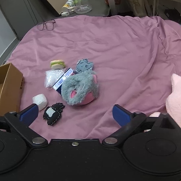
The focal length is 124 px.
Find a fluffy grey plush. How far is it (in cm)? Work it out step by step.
Pixel: (80, 89)
Endpoints: (61, 95), (97, 83)
Size in pixels = sqrt((97 - 61)^2 + (95 - 83)^2) = 38 px
Actual size: about 9.6 cm
Distance from the camera = focal length * actual size / size in pixels = 124 * 9.6 / 38 = 31.3 cm
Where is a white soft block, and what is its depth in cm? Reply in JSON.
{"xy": [40, 99], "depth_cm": 34.8}
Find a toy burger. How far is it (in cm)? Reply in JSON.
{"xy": [57, 64], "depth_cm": 40.7}
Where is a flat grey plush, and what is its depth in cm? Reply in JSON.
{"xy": [85, 65], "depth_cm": 38.5}
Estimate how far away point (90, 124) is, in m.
0.282
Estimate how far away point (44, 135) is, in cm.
30.1
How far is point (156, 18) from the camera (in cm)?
46.0
